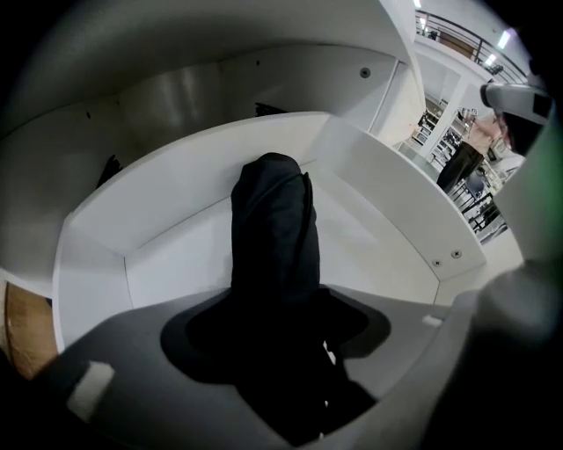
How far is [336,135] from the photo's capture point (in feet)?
0.522

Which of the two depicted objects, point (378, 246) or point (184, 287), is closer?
point (184, 287)

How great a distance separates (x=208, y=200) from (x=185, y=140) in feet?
0.220

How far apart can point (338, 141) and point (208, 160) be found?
169mm

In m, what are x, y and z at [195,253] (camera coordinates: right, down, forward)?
(-0.079, 0.030, 0.111)

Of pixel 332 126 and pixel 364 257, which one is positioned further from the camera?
pixel 332 126

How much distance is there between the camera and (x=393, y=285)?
107 millimetres

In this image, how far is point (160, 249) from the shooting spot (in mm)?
108

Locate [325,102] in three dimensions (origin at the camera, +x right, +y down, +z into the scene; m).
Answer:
(0.073, -0.191, 0.161)

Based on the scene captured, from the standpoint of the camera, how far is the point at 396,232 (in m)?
0.143

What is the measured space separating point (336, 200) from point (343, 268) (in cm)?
8.5

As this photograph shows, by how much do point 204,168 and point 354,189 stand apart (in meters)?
0.191

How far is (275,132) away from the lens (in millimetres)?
128

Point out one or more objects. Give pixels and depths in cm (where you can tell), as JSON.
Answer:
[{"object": "open drawer", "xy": [387, 206], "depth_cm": 14.7}, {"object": "umbrella", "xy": [273, 228]}]

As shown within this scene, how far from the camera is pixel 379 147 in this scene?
4.86 inches

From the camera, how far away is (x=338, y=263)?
0.119m

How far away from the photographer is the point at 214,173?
11.7cm

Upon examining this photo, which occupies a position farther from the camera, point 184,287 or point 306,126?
point 306,126
